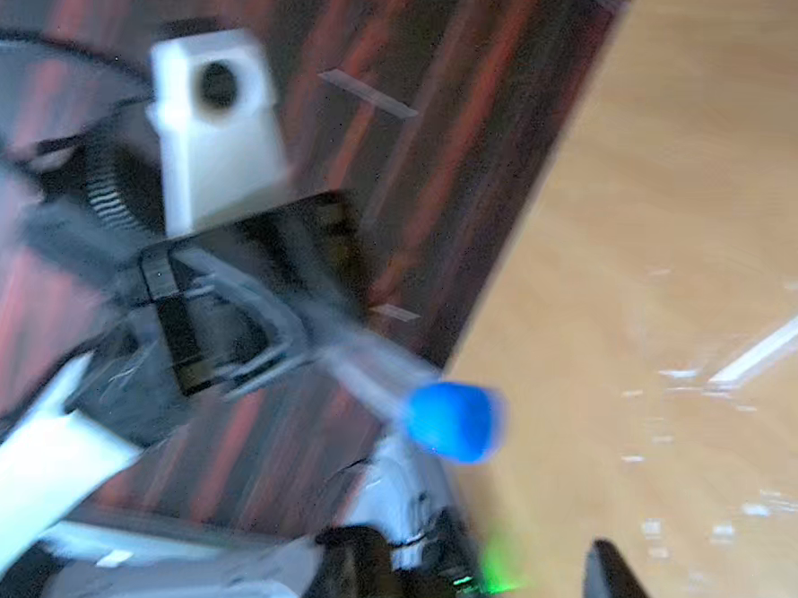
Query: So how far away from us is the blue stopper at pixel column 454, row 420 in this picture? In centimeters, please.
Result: Estimated at 14cm.
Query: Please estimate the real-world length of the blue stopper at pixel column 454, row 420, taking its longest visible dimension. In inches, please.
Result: close to 1in
